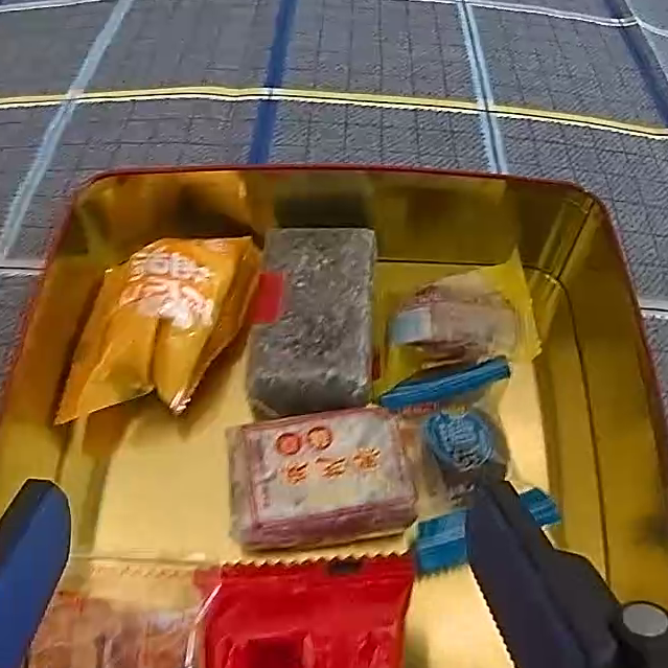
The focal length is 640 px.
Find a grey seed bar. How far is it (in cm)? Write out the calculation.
Position in the image: (311, 320)
Edge pixels: (266, 320), (372, 325)
Size in the image = sqrt((372 - 266)^2 + (325 - 320)^2) = 106 px
Physical size ≈ 3.2 cm
Distance = focal length * physical size / size in the image = 640 * 3.2 / 106 = 19.3 cm
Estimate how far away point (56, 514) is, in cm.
10.5
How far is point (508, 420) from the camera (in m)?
0.20
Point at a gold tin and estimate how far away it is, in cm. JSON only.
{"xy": [637, 385], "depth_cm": 15.9}
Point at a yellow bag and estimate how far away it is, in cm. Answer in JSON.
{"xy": [161, 323], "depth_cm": 18.8}
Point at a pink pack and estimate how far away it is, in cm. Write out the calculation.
Position in the image: (322, 476)
Edge pixels: (231, 489), (417, 467)
Size in the image = sqrt((417 - 231)^2 + (489 - 467)^2) = 187 px
Physical size ≈ 5.2 cm
Distance = focal length * physical size / size in the image = 640 * 5.2 / 187 = 17.8 cm
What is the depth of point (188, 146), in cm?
28.1
